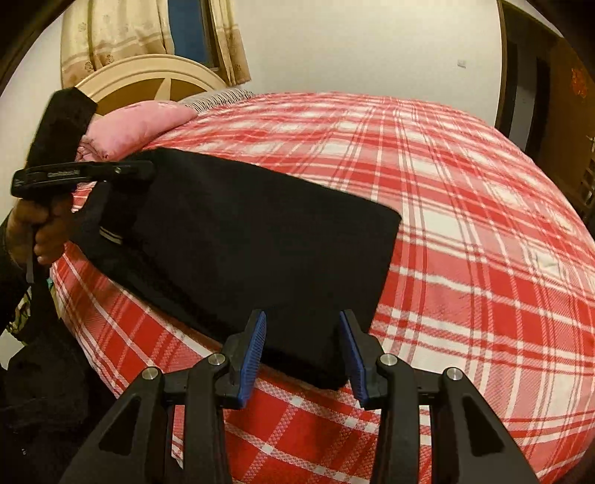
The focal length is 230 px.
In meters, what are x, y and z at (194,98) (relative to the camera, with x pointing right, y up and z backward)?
(-0.606, 0.905, -0.984)

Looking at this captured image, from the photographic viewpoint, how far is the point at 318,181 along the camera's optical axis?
289mm

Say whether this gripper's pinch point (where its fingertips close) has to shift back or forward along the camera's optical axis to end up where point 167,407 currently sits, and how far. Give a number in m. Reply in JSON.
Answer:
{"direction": "back", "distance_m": 0.071}

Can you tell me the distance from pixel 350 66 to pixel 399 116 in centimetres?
161.0

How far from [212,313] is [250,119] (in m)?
0.688

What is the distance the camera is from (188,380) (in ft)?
0.205

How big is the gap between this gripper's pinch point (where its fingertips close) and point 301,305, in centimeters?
3.0

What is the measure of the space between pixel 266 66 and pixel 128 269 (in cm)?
249.1

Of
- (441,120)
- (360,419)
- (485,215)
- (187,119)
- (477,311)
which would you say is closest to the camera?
(360,419)

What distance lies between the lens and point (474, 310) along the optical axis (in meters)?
0.145

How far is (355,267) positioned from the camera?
0.180m

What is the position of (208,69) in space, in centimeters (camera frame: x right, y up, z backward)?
(-69.8, 142.0, -120.4)

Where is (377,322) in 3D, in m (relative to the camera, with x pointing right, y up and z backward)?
(0.056, -0.048, -0.154)

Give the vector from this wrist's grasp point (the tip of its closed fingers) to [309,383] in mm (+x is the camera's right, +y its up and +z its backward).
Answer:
(5, -47, -5)

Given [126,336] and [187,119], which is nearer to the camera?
[126,336]

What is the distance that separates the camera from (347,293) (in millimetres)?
167

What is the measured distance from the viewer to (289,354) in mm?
138

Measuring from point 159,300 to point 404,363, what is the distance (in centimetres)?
20.4

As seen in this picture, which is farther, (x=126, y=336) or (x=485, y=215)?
(x=485, y=215)

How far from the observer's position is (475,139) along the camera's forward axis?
0.473 metres

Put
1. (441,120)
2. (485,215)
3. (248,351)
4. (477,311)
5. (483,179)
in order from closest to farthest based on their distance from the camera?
(248,351) → (477,311) → (485,215) → (483,179) → (441,120)

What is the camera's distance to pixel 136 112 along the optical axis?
606 millimetres

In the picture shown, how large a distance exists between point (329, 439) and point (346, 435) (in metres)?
0.010

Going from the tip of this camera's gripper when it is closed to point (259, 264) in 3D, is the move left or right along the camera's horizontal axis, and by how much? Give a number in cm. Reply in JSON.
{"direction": "left", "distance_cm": 3.3}

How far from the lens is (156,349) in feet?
0.520

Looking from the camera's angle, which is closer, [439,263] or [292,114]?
[439,263]

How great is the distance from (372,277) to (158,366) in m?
0.192
